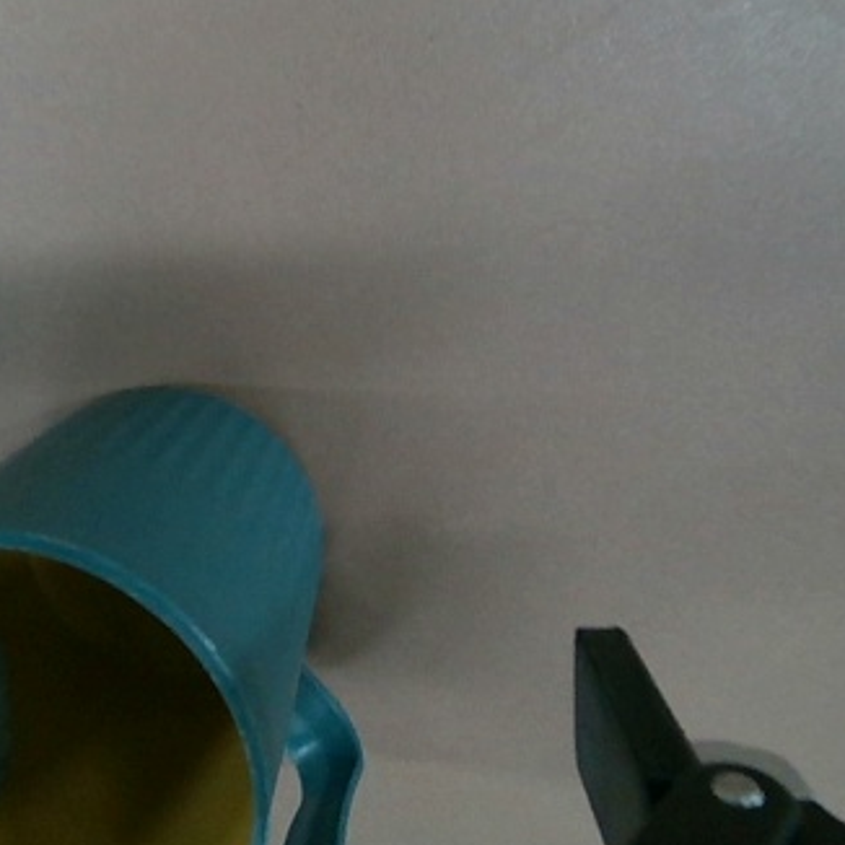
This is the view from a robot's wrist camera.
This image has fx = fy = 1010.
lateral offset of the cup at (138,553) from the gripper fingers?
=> 0.021 meters left
